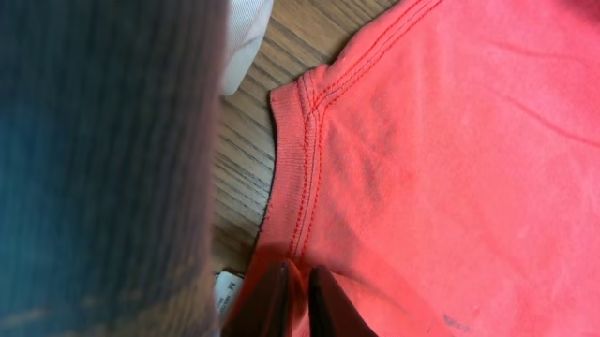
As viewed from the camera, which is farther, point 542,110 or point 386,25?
point 542,110

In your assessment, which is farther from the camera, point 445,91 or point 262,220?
point 445,91

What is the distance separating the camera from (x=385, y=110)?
0.153 meters

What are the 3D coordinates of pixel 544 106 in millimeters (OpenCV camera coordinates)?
(143, -37, 178)

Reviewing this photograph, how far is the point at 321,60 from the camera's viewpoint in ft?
0.480

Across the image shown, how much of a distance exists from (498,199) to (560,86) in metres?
0.081

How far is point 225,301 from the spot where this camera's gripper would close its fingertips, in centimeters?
5.7

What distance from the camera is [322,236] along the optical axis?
14.5 cm

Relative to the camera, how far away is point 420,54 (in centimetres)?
15.8

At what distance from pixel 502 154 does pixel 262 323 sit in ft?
0.554

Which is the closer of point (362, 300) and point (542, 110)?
point (362, 300)

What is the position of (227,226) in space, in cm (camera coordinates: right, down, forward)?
(-3.3, 2.5, 13.5)

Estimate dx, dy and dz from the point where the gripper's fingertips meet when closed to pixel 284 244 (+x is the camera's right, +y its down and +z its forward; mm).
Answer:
(-7, 1, 45)

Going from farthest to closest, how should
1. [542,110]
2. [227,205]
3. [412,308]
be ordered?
[542,110], [412,308], [227,205]

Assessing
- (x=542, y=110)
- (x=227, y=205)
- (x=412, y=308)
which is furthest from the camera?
(x=542, y=110)

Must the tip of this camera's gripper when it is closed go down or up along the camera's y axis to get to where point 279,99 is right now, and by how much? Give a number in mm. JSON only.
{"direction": "up", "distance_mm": 66}

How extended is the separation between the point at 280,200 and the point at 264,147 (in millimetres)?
26

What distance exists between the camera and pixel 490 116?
16.9 centimetres

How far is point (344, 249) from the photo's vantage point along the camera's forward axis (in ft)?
0.481

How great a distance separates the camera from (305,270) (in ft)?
0.467

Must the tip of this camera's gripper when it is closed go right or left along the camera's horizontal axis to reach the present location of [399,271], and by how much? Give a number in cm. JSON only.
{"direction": "right", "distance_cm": 5.1}

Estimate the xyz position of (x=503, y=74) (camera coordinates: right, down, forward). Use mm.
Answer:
(115, -54, 171)

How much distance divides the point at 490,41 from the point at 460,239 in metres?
0.111

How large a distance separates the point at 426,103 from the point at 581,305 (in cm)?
15.7

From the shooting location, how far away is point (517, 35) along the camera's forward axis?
0.569ft

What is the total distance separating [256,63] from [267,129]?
0.031 m

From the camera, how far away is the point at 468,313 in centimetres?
16.3
